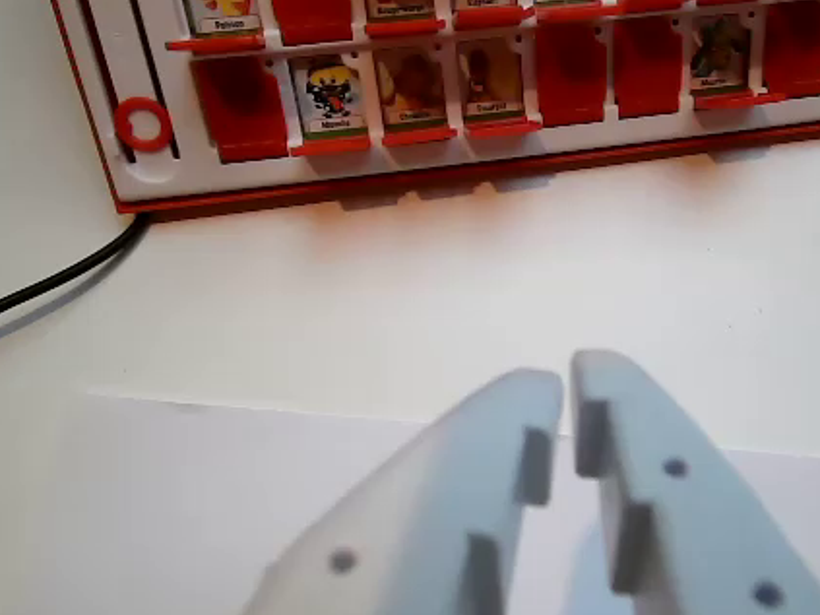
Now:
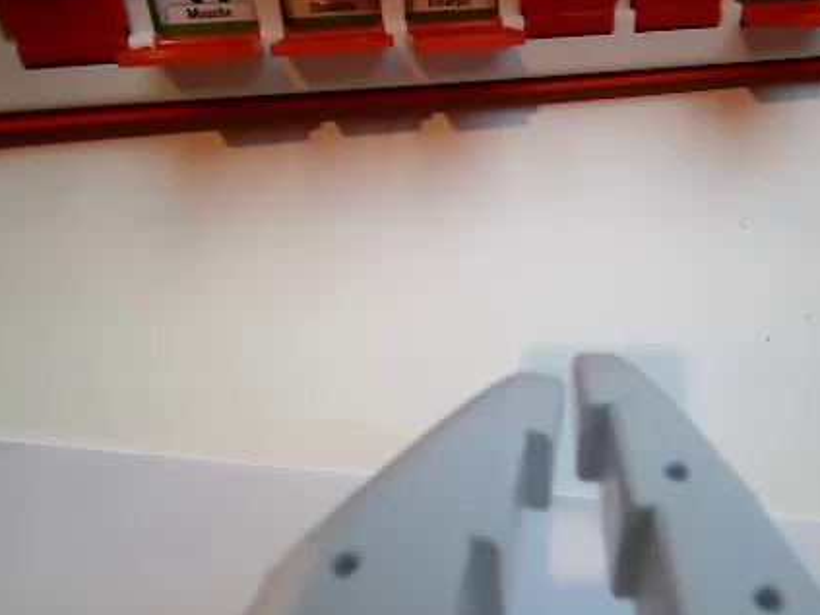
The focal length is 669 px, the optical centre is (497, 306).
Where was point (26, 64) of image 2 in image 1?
[222, 161]
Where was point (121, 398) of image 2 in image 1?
[279, 375]
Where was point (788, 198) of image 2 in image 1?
[741, 228]
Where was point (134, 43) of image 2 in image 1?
[290, 145]
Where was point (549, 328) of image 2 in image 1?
[569, 323]
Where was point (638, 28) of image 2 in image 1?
[621, 116]
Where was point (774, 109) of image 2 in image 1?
[729, 167]
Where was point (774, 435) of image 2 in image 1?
[737, 394]
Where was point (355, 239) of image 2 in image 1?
[431, 267]
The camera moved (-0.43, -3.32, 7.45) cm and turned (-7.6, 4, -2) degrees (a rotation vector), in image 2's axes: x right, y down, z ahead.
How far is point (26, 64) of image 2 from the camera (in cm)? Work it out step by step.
Same point in image 1: (222, 161)
Lens distortion: small
Corrected for the turn = (222, 161) rotated by (7.6, -4, 2) degrees = (160, 47)
Parallax in x = 160 - 26 = 134 px
Pixels from centre = 160 - 497 = -337 px
Depth = (focal length · move right - pixels from centre · move ahead) / parallax = (669 · (-0.43) - (-337) · 7.45) / 134 = (-287.67 - (-2510.65)) / 134 = 2222.98 / 134 = 16.6 cm
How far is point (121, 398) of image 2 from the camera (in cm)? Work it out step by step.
Same point in image 1: (279, 375)
Lens distortion: small
Corrected for the turn = (279, 375) rotated by (7.6, -4, 2) degrees = (226, 278)
Parallax in y = 278 - 398 = -120 px
Pixels from centre = 278 - 306 = -28 px
Depth = (focal length · move down - pixels from centre · move ahead) / parallax = (669 · (-3.32) - (-28) · 7.45) / (-120) = (-2221.08 - (-208.6)) / (-120) = -2012.48 / (-120) = 16.8 cm
